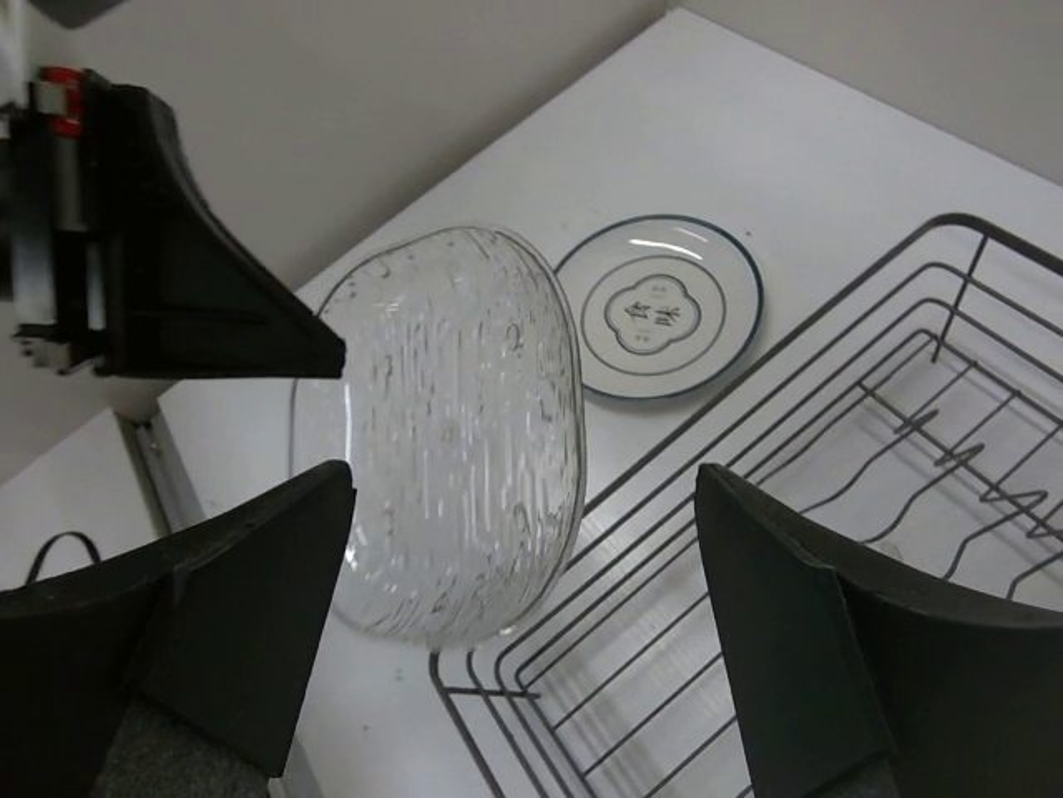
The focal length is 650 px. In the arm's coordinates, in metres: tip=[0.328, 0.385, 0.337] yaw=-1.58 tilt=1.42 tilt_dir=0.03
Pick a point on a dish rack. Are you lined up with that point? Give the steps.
Dish rack: pixel (899, 419)
Spot straight below the gripper: (670, 674)
Offset right in the picture ≈ 0.172 m
Offset up in the picture ≈ 0.156 m
Picture right, in the arm's axes = (cos(yaw), sin(yaw)) = (cos(-1.58), sin(-1.58)) = (-0.009, -1.000)
Picture up, in the arm's axes = (-sin(yaw), cos(yaw)) = (1.000, -0.009)
Move = offset right * picture right + offset up * picture up = 0.172 * (-0.009, -1.000) + 0.156 * (1.000, -0.009) = (0.154, -0.173) m
New position = tip + move = (0.328, 0.385) + (0.154, -0.173) = (0.482, 0.212) m
Distance to move = sqrt(0.154^2 + (-0.173)^2) = 0.232 m
Lined up (within 0.02 m)? 0.232 >= 0.02, so no
